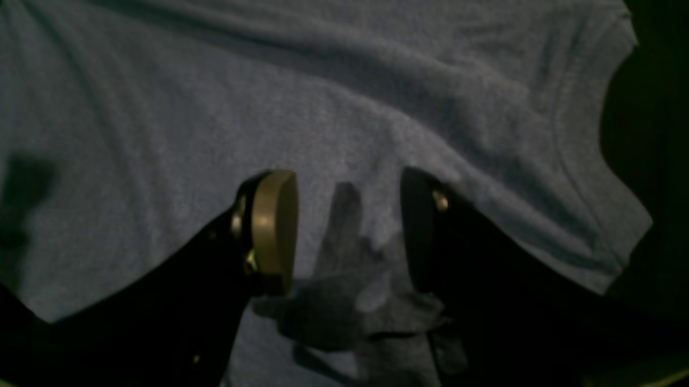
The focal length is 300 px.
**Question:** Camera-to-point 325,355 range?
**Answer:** About 0.158 m

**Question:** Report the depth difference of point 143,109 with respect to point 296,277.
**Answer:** About 0.032 m

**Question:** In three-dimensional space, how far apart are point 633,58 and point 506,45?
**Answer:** About 0.075 m

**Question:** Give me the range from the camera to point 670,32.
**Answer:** About 0.179 m

